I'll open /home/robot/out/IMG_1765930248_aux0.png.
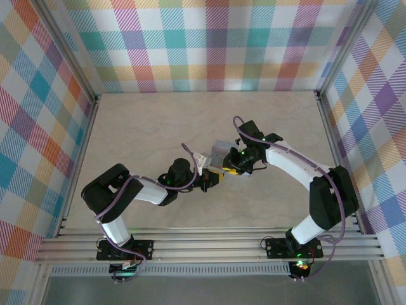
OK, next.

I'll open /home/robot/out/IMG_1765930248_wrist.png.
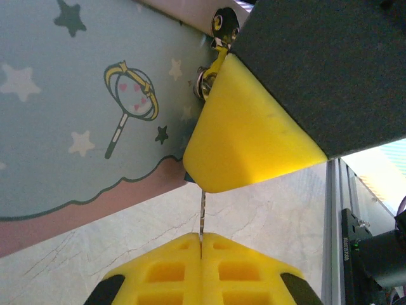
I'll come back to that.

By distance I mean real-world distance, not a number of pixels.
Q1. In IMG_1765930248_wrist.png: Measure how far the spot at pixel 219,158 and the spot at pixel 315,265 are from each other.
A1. around 11.2 inches

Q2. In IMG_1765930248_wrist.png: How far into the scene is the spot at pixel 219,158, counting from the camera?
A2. around 2.9 inches

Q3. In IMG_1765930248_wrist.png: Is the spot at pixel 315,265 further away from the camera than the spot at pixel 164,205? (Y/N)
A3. Y

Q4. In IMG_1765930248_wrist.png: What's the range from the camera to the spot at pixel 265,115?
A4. around 2.4 inches

